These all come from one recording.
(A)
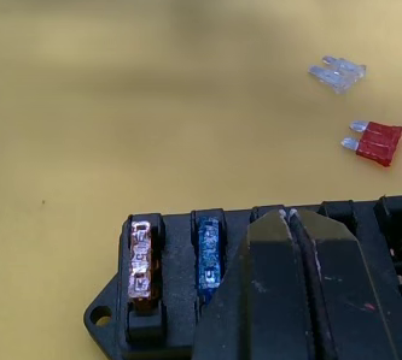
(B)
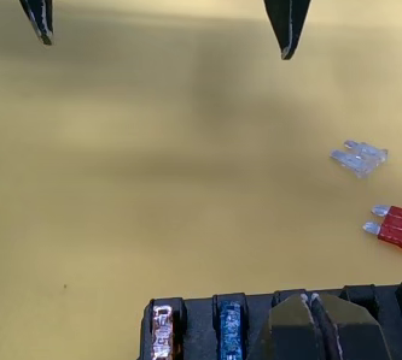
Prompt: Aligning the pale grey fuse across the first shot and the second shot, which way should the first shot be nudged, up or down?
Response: Down

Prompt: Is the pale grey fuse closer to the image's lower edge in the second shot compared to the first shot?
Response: Yes

